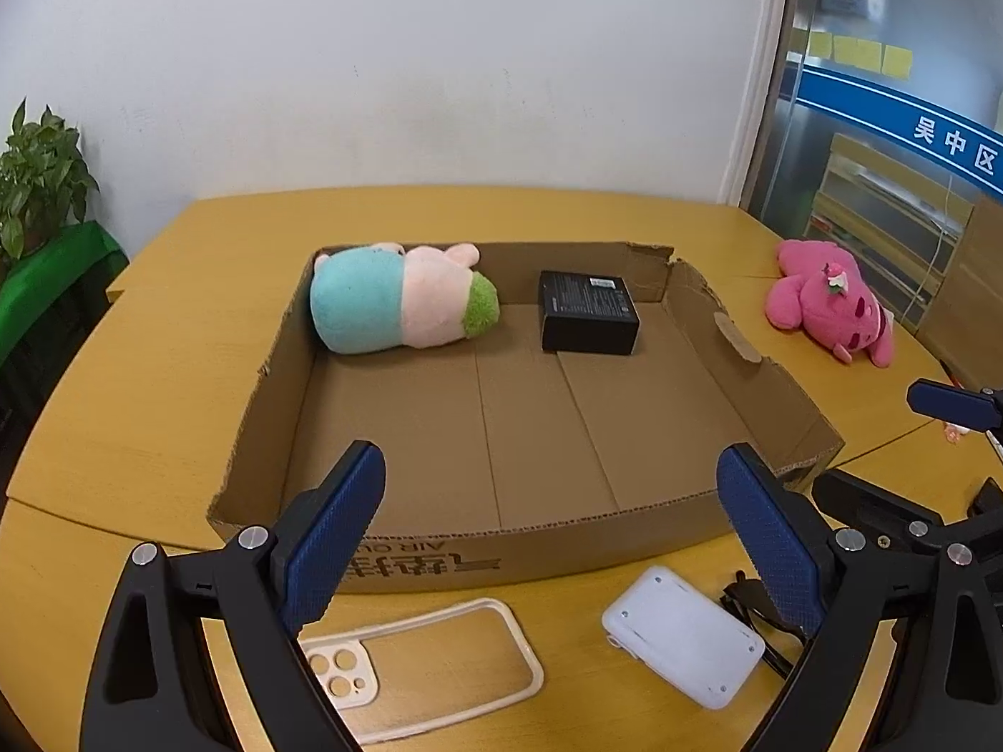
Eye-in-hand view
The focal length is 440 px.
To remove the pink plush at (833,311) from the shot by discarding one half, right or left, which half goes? Right.
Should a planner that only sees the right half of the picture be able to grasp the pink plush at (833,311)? Yes.
